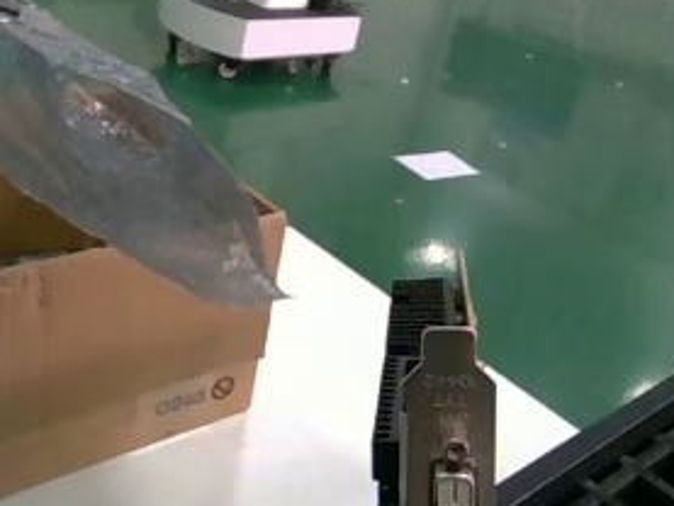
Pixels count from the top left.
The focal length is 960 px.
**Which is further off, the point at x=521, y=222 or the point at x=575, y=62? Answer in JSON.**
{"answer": "point at x=575, y=62"}

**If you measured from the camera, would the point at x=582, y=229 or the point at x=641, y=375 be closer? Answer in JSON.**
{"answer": "point at x=641, y=375"}

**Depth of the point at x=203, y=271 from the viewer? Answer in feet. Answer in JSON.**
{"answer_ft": 1.2}

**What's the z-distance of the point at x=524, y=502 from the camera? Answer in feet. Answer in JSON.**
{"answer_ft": 1.5}

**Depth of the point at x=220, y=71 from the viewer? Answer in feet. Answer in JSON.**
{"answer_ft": 11.3}

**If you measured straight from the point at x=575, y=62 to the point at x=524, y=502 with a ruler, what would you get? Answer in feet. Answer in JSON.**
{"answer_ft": 14.1}

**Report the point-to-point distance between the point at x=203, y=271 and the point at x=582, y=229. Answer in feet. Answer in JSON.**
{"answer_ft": 8.6}

